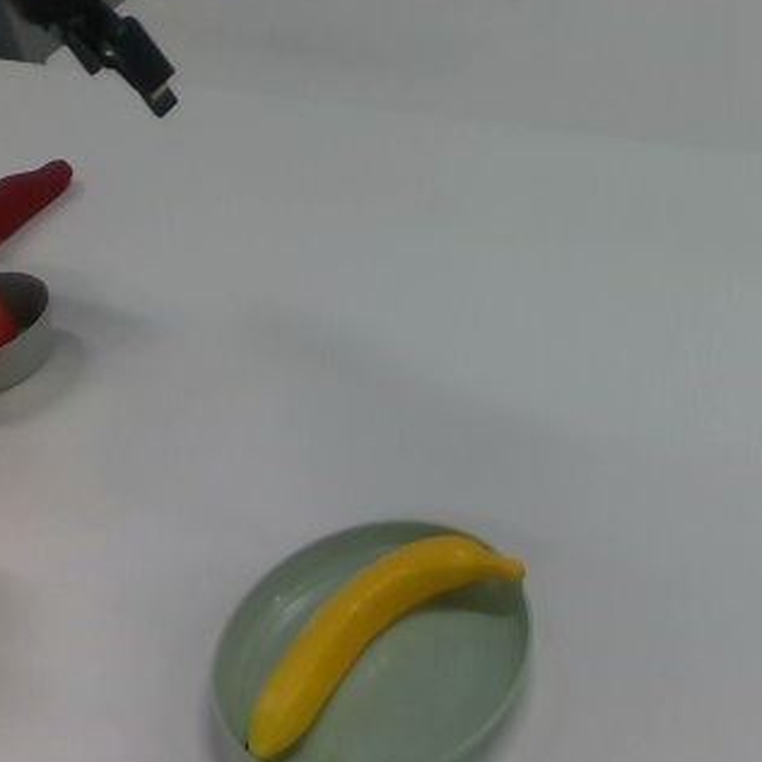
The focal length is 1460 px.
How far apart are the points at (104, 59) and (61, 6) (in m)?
0.060
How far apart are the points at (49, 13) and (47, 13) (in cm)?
0.2
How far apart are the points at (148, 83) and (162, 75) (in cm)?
1.3
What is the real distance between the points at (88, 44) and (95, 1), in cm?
4.1
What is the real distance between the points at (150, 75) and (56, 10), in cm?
8.4
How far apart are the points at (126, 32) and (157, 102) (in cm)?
8.1
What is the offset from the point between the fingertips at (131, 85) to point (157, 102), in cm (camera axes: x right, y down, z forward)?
3.2, 1.7, -4.8
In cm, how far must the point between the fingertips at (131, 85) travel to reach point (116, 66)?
7.6
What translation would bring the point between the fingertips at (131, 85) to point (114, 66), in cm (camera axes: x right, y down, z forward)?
0.6, -0.9, -7.6
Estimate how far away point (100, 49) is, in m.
1.106
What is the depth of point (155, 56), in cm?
109.6
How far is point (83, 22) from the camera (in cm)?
108.5
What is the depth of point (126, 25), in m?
1.072
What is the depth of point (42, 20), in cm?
107.1
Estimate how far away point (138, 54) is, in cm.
108.5
